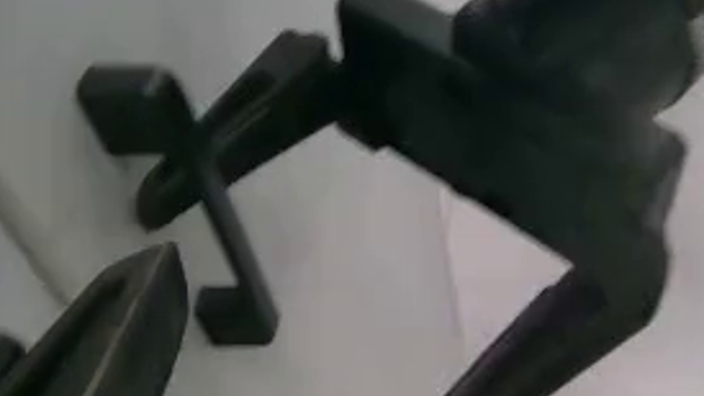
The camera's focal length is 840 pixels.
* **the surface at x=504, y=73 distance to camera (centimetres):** 19.6
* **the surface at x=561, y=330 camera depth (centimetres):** 19.2
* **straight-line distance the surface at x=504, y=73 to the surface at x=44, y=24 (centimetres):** 11.1
